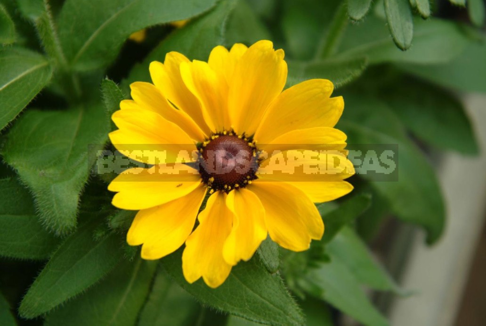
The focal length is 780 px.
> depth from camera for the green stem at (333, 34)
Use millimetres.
I'd estimate 297 mm.
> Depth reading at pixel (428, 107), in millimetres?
The camera is 361 mm from pixel (428, 107).
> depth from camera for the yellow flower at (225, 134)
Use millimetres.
Roughly 228 mm from the viewpoint.
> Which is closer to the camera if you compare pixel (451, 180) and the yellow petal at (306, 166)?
It looks like the yellow petal at (306, 166) is nearer.
